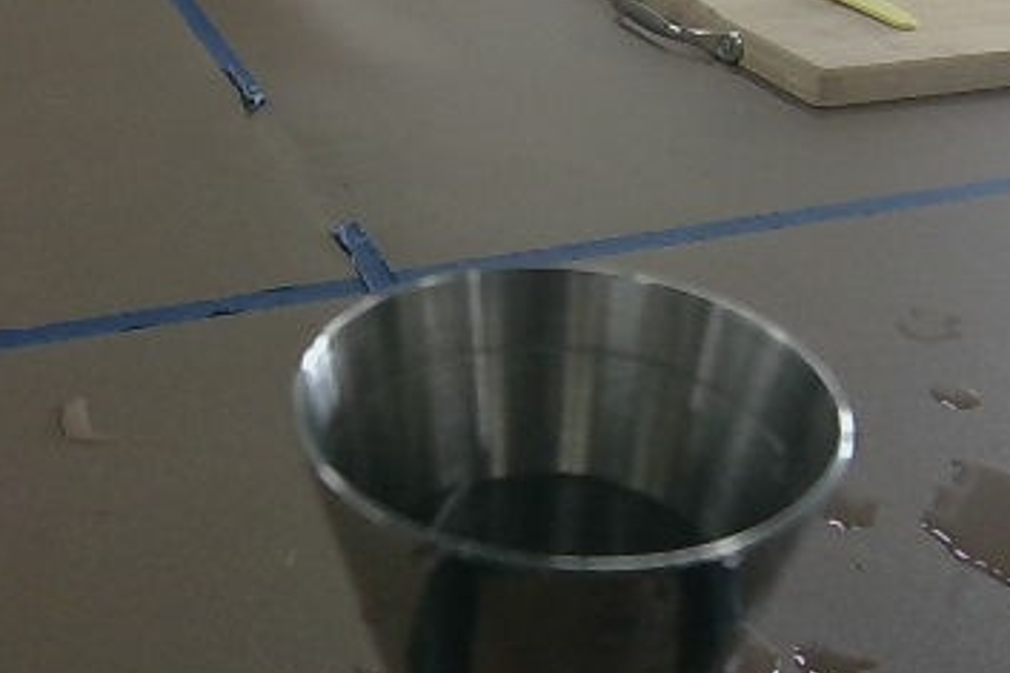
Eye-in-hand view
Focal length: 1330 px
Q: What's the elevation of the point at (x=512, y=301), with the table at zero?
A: 11.6 cm
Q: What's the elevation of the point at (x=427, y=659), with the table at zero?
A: 9.6 cm
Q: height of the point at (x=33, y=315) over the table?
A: 0.0 cm
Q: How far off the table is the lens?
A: 18.1 cm
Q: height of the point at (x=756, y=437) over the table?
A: 10.9 cm
